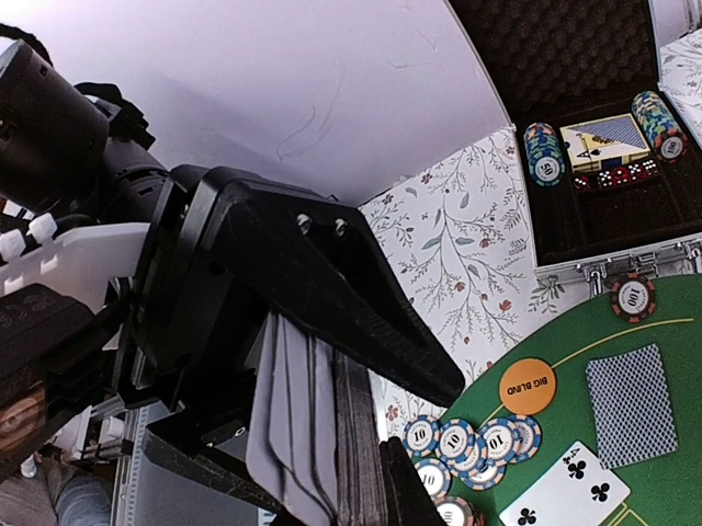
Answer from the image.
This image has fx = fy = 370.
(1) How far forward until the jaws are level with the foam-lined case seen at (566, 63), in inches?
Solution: Approx. 12.6 inches.
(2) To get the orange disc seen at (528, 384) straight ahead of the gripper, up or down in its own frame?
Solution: Go down.
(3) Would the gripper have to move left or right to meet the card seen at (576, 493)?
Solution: For the card seen at (576, 493), it's right.
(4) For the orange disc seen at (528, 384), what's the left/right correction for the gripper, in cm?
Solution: 14.3 centimeters right, roughly.
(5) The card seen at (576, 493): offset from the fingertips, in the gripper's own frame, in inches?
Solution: Move 6.4 inches right, 6.0 inches down and 1.9 inches forward.
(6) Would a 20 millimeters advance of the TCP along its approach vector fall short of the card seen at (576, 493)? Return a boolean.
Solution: True
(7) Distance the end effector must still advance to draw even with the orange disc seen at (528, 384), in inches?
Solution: About 5.6 inches.
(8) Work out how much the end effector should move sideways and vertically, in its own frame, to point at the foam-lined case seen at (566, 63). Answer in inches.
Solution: You'd move 9.1 inches right and 5.7 inches up.
